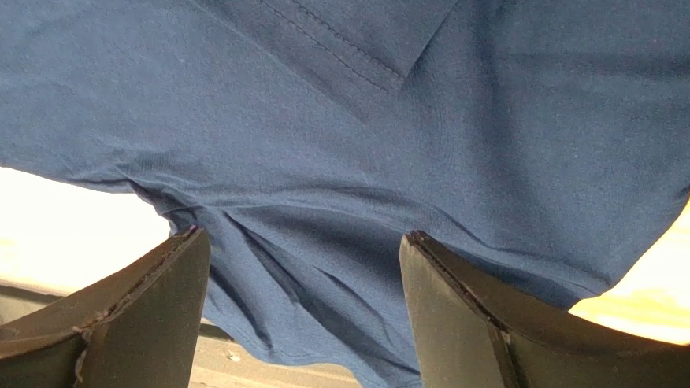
* **far object the point at [406, 94] vs the point at [150, 351]:** The point at [406, 94]
* **distance from the point at [150, 351] to the point at [38, 252]:** 11.8 inches
* **distance between the point at [622, 80] and the point at [265, 105]:** 4.9 inches
* **the point at [38, 252] vs the point at [622, 80] depth delta:** 6.9 inches
* **the point at [110, 385]–the point at [406, 94] distance:** 5.5 inches
* **the point at [110, 385] or the point at [211, 31] farther away:** The point at [211, 31]
* **camera depth of the point at [265, 105]:** 8.0 inches
